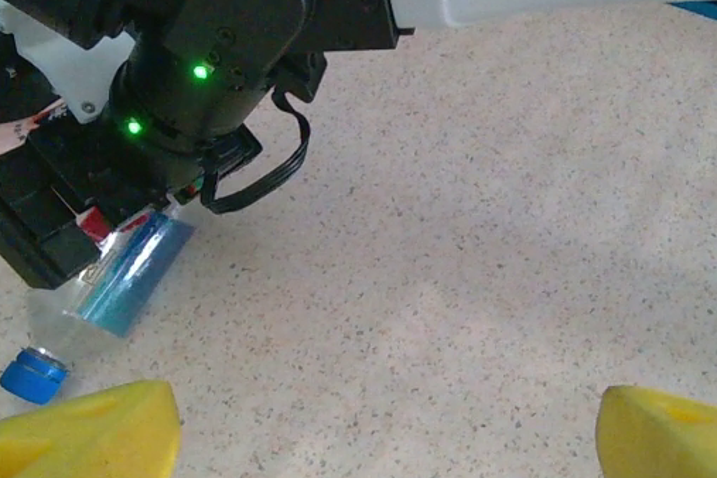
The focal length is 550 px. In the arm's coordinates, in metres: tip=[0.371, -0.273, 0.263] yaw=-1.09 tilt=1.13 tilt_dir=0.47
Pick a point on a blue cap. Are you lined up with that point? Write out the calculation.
Blue cap: pixel (33, 376)
Spot straight below the gripper: below the image
Offset right in the image: about -0.201 m
Offset up in the image: about 0.086 m
Image right, in the arm's axes = (cos(yaw), sin(yaw)) = (cos(-1.09), sin(-1.09)) = (0.462, -0.887)
Image up, in the arm's axes = (-sin(yaw), cos(yaw)) = (0.887, 0.462)
Move = offset right * image right + offset up * image up = -0.201 * (0.462, -0.887) + 0.086 * (0.887, 0.462) = (-0.017, 0.218) m
New position = tip + move = (0.371, -0.273) + (-0.017, 0.218) = (0.354, -0.055) m
Distance to move = sqrt((-0.017)^2 + 0.218^2) = 0.219 m
Lined up (within 0.02 m)? 0.219 >= 0.02, so no
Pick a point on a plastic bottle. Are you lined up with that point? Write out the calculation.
Plastic bottle: pixel (84, 318)
Spot straight below the gripper: below the image
Offset right in the image: about -0.200 m
Offset up in the image: about 0.136 m
Image right, in the arm's axes = (cos(yaw), sin(yaw)) = (cos(-1.09), sin(-1.09)) = (0.462, -0.887)
Image up, in the arm's axes = (-sin(yaw), cos(yaw)) = (0.887, 0.462)
Move = offset right * image right + offset up * image up = -0.200 * (0.462, -0.887) + 0.136 * (0.887, 0.462) = (0.028, 0.240) m
New position = tip + move = (0.371, -0.273) + (0.028, 0.240) = (0.399, -0.033) m
Distance to move = sqrt(0.028^2 + 0.240^2) = 0.242 m
Lined up (within 0.02 m)? 0.242 >= 0.02, so no
